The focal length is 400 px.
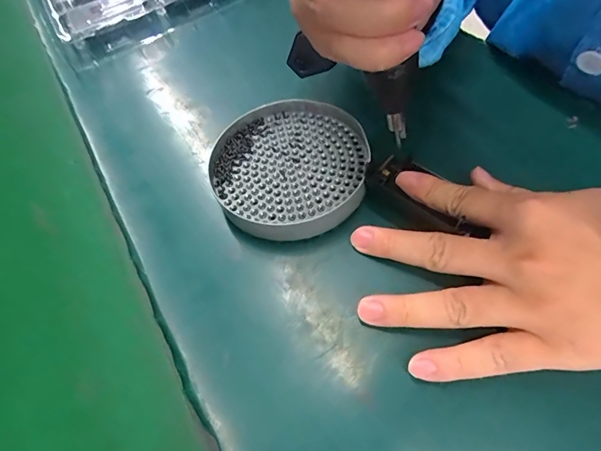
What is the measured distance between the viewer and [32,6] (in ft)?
1.645

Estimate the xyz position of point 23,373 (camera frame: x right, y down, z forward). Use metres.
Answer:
(-0.176, 0.094, 0.257)

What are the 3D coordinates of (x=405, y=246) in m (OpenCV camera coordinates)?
(0.062, 0.013, 0.241)

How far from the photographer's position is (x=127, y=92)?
0.386 metres

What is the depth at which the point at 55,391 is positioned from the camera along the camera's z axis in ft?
0.813

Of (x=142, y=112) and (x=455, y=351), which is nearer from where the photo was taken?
(x=455, y=351)

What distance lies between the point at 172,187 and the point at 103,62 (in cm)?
19.7

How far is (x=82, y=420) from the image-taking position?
234 mm

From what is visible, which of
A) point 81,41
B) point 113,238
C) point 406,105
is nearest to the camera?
point 113,238

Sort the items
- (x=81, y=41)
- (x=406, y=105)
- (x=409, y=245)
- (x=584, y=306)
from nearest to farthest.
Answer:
(x=584, y=306) < (x=409, y=245) < (x=406, y=105) < (x=81, y=41)

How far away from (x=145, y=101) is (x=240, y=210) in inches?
6.99

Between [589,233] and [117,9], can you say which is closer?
[589,233]

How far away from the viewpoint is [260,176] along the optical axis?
29.3cm

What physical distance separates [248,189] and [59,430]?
0.184m

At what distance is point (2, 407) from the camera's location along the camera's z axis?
244 millimetres

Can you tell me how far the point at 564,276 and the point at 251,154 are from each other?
0.696 ft

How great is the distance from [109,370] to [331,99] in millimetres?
268

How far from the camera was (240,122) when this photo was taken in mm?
314

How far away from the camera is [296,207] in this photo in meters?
0.273

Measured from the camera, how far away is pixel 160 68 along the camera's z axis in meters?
0.404

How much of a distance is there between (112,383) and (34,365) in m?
0.057

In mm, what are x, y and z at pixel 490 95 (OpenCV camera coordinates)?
(157, -107, 335)

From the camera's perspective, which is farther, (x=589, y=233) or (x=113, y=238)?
(x=113, y=238)
